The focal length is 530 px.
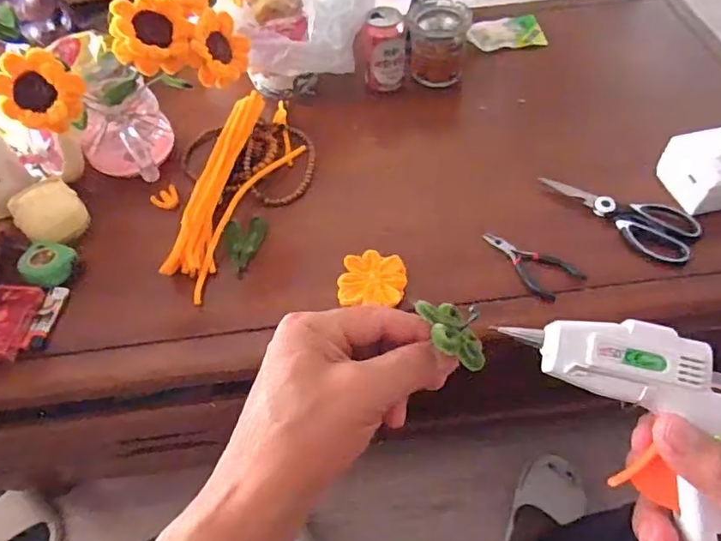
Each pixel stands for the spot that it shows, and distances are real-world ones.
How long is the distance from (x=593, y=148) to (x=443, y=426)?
566 mm

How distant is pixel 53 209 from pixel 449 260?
24.81 inches

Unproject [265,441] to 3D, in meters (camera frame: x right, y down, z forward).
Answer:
(-0.044, 0.079, 0.248)

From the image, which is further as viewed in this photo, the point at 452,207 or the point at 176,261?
the point at 452,207

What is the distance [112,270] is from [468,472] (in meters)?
0.668

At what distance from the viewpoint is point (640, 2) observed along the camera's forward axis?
3.264 ft

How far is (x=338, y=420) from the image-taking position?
0.829 ft

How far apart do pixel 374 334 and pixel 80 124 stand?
453mm

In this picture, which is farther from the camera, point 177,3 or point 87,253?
point 87,253

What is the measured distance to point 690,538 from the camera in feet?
0.776

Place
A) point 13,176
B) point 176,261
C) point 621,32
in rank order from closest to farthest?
point 176,261
point 13,176
point 621,32

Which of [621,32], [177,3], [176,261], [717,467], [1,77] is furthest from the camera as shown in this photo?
[621,32]

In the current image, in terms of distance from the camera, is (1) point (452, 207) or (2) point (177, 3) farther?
(1) point (452, 207)

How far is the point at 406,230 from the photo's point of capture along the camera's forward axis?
981 millimetres

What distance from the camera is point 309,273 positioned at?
925 mm

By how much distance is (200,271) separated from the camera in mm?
653

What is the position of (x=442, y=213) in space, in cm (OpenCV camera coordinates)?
(15.4, -10.7, 98.7)

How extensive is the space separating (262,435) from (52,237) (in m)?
0.575

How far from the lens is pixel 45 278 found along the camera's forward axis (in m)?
0.646

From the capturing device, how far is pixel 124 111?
2.422 ft

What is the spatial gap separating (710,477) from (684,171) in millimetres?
541

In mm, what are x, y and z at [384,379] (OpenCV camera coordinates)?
(12, 55, 266)

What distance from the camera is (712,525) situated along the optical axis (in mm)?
234
